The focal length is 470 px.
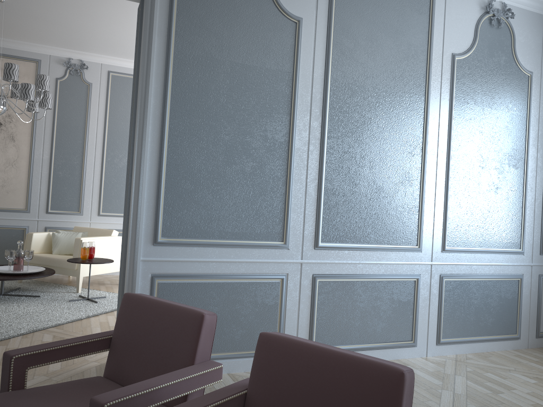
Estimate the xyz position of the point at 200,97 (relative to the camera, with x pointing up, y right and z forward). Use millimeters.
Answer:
(562, -406, 2693)

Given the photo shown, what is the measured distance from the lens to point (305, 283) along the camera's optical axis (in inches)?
116

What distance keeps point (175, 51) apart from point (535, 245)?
310cm

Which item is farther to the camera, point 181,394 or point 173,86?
point 173,86

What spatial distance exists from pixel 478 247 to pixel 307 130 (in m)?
1.63

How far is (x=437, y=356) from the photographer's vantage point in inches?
132

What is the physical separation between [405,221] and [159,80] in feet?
6.13

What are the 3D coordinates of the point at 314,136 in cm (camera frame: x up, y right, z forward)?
(37, 27, 298)

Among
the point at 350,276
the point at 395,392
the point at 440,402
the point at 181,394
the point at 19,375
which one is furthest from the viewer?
the point at 350,276

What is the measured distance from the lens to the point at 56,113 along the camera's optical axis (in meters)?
5.71

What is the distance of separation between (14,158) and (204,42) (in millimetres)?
3914

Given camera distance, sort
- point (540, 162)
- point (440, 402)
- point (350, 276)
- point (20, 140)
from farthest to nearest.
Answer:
point (20, 140) → point (540, 162) → point (350, 276) → point (440, 402)

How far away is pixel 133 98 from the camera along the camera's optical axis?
2781 millimetres

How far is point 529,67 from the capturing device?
3705mm

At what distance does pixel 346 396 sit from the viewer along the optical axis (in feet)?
3.82

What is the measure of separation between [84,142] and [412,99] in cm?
419

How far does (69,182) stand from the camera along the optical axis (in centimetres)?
578

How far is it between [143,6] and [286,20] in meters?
0.85

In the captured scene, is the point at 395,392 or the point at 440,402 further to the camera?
the point at 440,402

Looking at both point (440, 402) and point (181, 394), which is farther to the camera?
point (440, 402)

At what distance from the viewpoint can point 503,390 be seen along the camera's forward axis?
9.03ft

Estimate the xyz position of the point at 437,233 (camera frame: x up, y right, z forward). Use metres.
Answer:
(-0.28, 1.18, 3.35)

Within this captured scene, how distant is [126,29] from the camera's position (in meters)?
4.90
